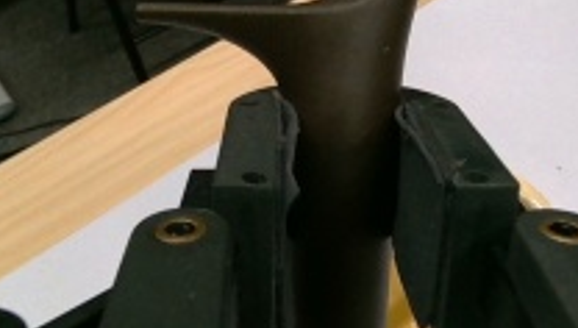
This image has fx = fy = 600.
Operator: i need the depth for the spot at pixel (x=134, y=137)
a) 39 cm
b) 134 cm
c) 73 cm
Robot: a)
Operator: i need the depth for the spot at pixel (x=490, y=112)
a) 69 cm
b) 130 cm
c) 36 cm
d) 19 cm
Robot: c)
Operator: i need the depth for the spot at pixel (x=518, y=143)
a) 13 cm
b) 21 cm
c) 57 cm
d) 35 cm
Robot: d)
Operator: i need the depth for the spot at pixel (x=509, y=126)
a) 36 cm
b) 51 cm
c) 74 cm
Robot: a)
